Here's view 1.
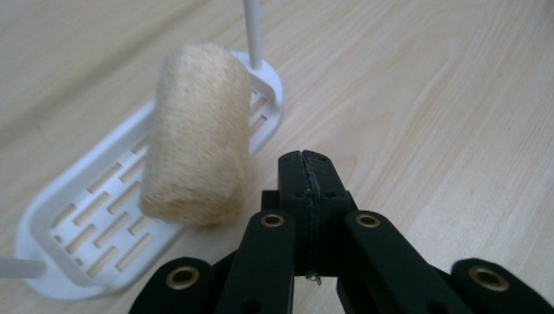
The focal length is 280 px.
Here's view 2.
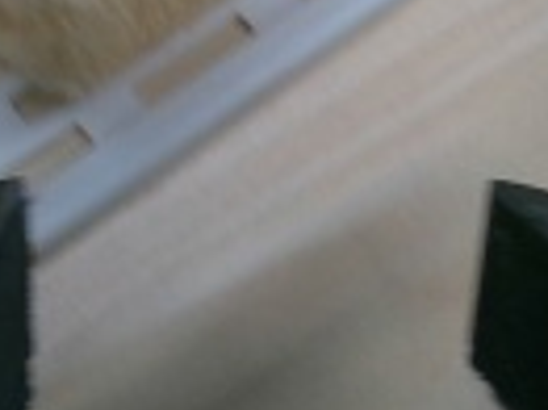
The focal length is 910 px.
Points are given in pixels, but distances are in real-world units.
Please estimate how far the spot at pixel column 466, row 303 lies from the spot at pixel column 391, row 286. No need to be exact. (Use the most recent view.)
1 cm.
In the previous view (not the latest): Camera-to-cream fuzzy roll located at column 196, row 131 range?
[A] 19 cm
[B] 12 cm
B
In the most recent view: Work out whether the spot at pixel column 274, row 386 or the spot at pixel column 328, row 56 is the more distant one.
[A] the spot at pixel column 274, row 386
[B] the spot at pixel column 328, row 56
B
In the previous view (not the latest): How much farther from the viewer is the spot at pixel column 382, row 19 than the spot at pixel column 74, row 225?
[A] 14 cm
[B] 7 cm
B
